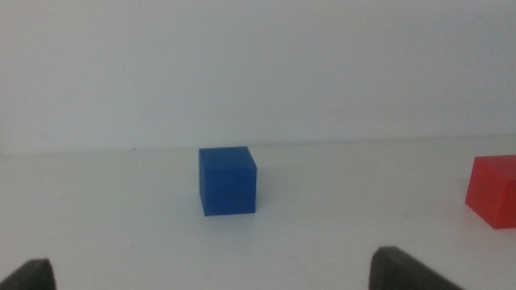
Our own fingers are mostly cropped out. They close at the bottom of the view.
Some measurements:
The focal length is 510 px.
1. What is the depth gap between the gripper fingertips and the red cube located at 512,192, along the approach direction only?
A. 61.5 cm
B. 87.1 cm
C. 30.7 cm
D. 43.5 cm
C.
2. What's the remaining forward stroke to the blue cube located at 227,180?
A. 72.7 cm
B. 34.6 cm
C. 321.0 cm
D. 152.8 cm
B.
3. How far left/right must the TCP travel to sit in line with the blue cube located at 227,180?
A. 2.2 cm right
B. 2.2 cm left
A.
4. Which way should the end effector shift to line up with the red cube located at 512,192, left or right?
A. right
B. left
A.
